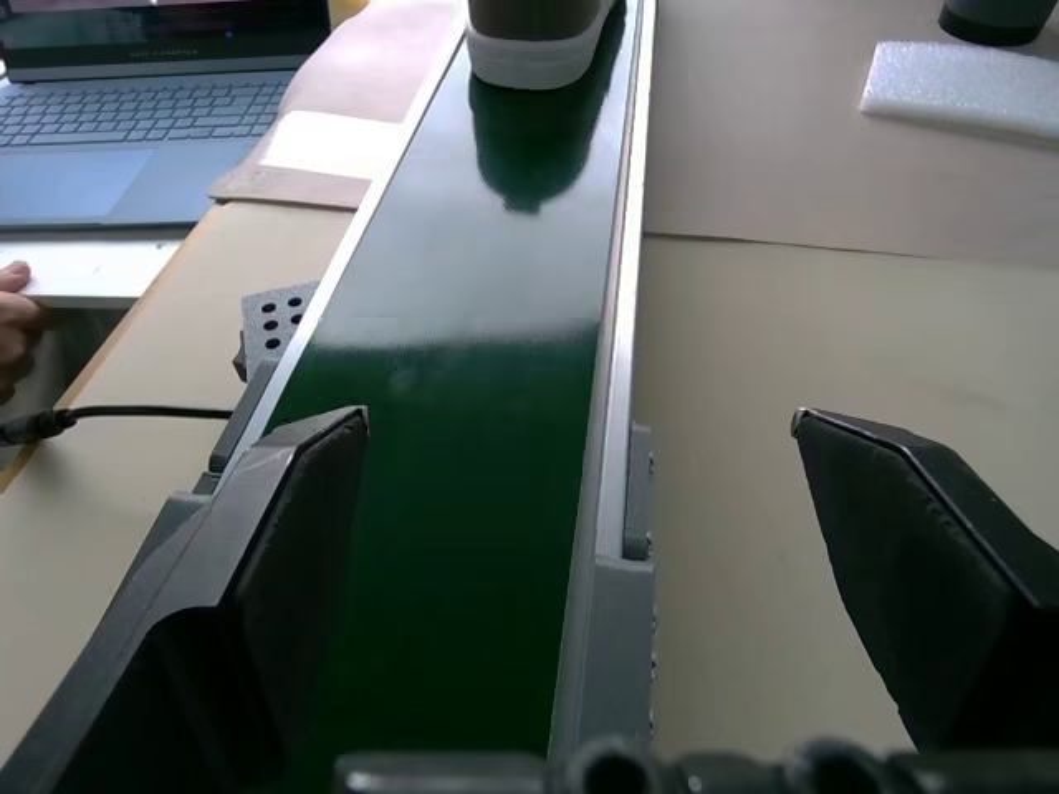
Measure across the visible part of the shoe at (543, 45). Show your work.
Actual span ≈ 5.2 cm
Endpoints: (469, 45), (596, 45)
Span in the image = 596 - 469 = 127 px
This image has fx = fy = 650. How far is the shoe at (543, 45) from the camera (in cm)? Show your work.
Depth = focal length × actual span / span in the image = 650 × 5.2 / 127 = 26.6 cm
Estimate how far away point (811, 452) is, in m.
0.099
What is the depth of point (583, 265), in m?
0.192
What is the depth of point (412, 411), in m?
0.161
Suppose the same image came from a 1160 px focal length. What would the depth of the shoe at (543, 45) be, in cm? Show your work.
Depth = focal length × actual span / span in the image = 1160 × 5.2 / 127 = 47.5 cm
